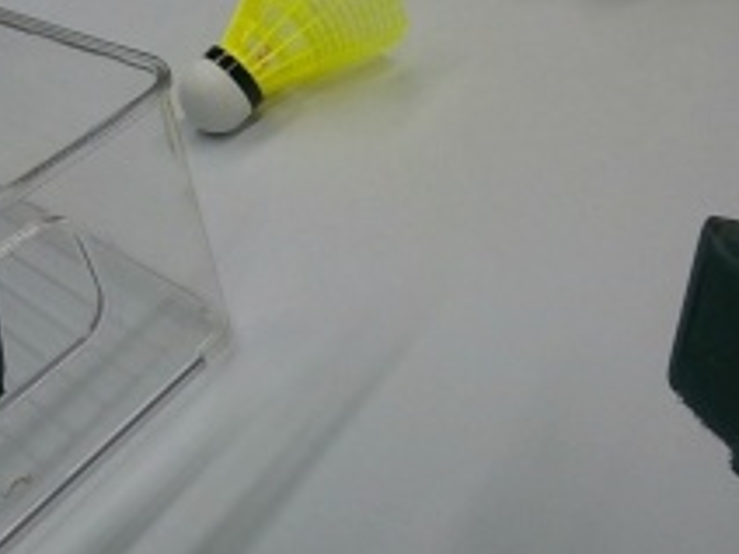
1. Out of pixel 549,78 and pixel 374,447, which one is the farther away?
pixel 549,78
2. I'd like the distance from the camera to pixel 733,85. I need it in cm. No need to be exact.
roughly 27 centimeters
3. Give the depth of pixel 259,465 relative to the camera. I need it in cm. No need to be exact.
roughly 17 centimeters
